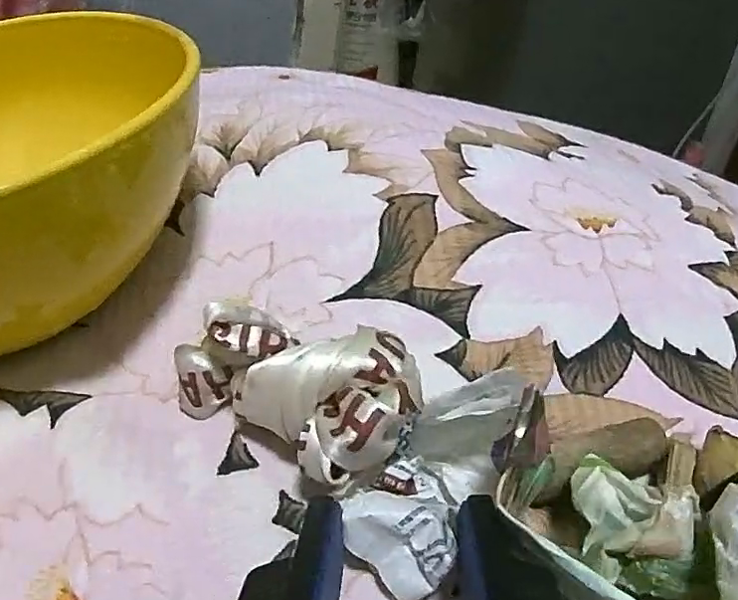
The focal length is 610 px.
From the lens, the spot at pixel (140,69) is about 7.2 inches away.
Comparing the spot at pixel (463,357) with the spot at pixel (731,174), the object at greater depth is the spot at pixel (731,174).
Between the spot at pixel (661,545) and the spot at pixel (358,522), the distance is 2.5 inches.
Measured point to point, the spot at pixel (631,112) and the spot at pixel (140,69) are 42.0 inches apart.
Going straight from the spot at pixel (463,357) to the spot at pixel (731,174) covers 36.6 inches.
The picture puts the spot at pixel (631,112) at a depth of 41.0 inches.
The camera is separated from the spot at pixel (358,522) by 4.6 inches.
The distance between the lens and the spot at pixel (661,545) is 4.3 inches.
